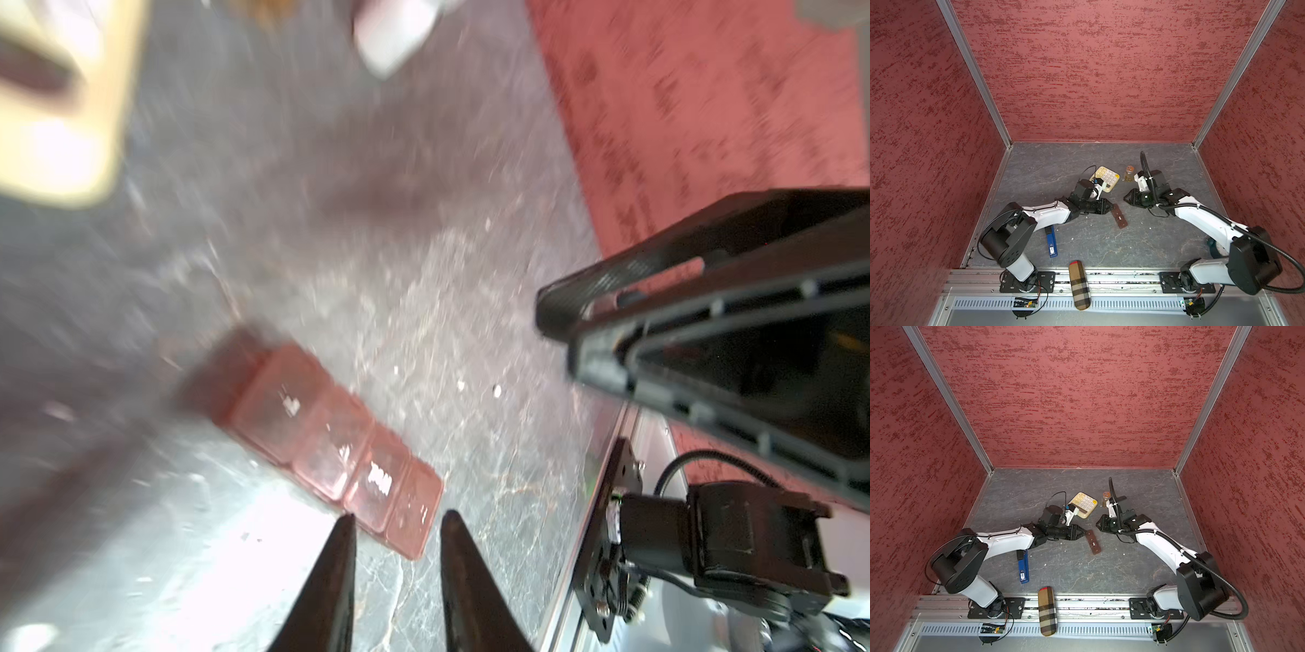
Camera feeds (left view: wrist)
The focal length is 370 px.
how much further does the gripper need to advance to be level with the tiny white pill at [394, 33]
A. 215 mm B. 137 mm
A
